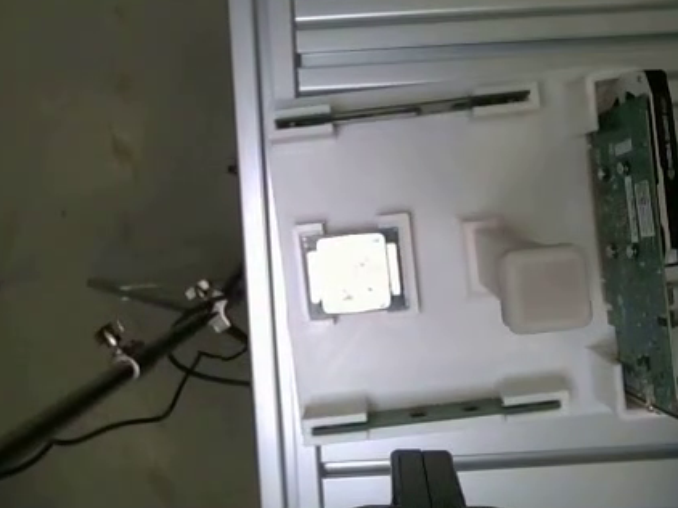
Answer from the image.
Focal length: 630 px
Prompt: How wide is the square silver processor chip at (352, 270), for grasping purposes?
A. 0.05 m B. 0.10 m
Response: A

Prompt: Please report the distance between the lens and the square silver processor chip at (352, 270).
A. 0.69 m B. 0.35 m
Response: B

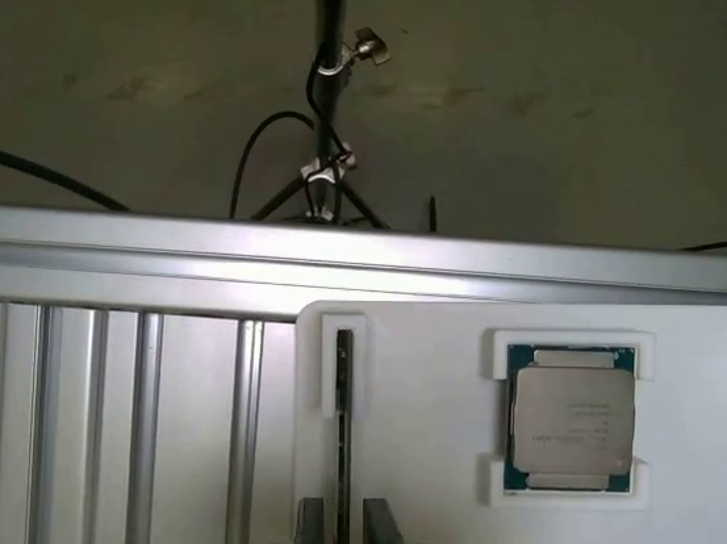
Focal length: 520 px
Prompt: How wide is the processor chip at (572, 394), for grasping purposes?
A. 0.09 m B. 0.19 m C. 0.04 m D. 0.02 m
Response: C

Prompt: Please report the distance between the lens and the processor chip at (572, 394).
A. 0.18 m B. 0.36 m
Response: A

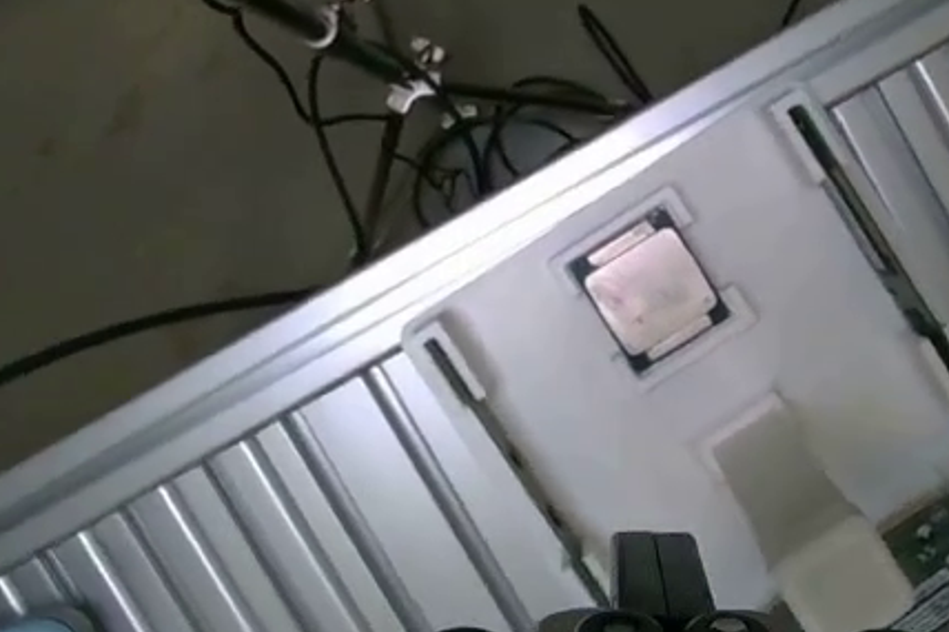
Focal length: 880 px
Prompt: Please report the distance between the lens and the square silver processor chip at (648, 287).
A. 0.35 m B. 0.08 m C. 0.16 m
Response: A

